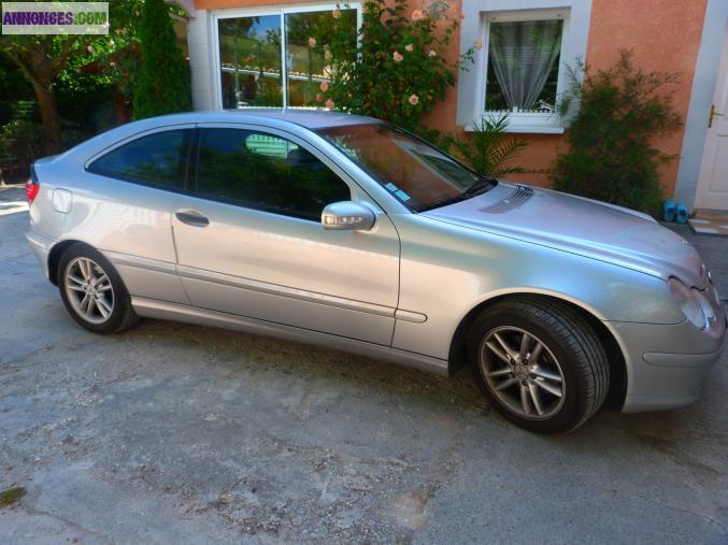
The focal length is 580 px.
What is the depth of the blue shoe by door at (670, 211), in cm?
661.7
